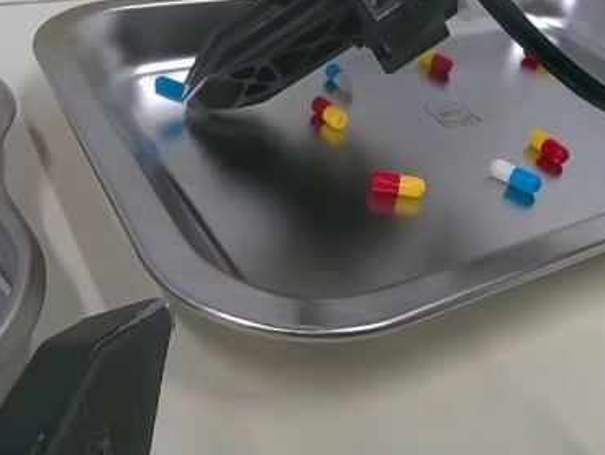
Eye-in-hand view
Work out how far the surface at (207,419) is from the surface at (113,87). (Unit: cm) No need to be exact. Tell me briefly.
roughly 16 centimetres
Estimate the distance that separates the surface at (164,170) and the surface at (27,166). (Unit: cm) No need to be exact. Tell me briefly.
approx 5 centimetres
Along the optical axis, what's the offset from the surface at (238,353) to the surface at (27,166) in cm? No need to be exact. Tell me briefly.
by 6 centimetres
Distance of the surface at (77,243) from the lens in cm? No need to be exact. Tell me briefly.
That's 19 centimetres.
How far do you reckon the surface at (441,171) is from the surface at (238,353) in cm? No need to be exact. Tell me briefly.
Close to 12 centimetres.
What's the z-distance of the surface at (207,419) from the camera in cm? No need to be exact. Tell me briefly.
Somewhere near 15 centimetres.
